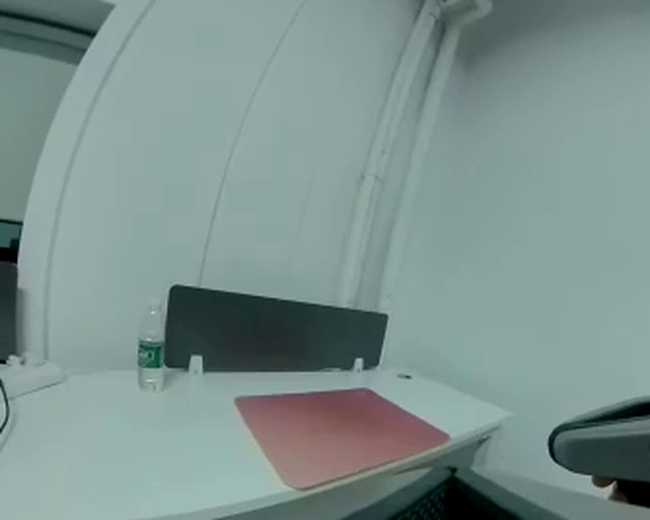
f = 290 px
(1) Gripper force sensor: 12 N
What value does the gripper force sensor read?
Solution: 12 N
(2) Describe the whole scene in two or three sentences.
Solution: A white desk stands in the corner of a room with pale walls, and pipes run up the wall behind it. A pinkish-red mat lies near the front edge, with a dark upright panel and a clear bottle towards the back. Part of a grey and black object shows at the right edge of the view.
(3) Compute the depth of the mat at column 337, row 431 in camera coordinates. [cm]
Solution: The camera sees the mat at column 337, row 431 at a depth of 62.6 centimeters.
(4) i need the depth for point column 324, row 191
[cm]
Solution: The image puts point column 324, row 191 at a depth of 121.0 centimeters.
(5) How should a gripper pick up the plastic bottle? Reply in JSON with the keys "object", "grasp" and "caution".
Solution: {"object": "plastic bottle", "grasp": "close gently around the middle of the body and keep it upright", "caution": "avoid squeezing hard, as thin plastic can crumple"}
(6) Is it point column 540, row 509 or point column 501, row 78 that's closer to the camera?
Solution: Of the two, point column 540, row 509 and point column 501, row 78, the one nearest the camera is point column 540, row 509.
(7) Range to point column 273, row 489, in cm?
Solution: The depth of point column 273, row 489 is 40.4 centimeters.
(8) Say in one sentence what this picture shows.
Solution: A white desk against a pale wall holds a pinkish-red mat, a clear plastic bottle with a green label and a dark divider panel.
